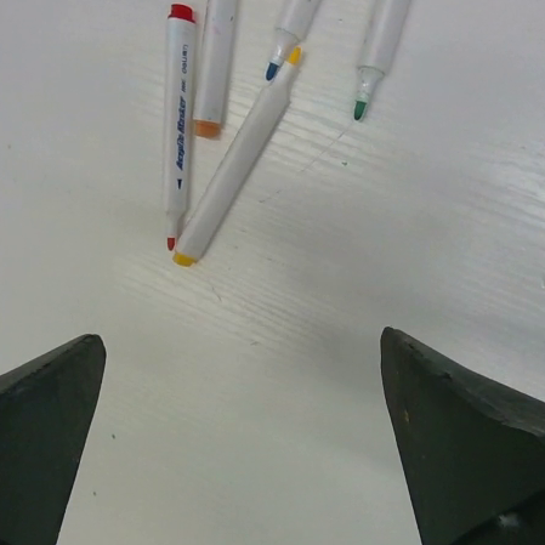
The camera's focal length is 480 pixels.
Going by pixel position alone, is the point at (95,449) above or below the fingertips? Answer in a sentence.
The point at (95,449) appears below the fingertips in the picture.
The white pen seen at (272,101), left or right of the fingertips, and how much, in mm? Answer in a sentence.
To be in line with the white pen seen at (272,101), the fingertips should slide 13 millimetres to the right.
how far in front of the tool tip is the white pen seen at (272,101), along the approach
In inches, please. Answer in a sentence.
Depth-wise, along the approach, the white pen seen at (272,101) lies in front of the fingers by 4.6 inches.
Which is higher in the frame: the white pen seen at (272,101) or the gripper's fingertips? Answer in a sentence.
The white pen seen at (272,101) is higher in the frame.
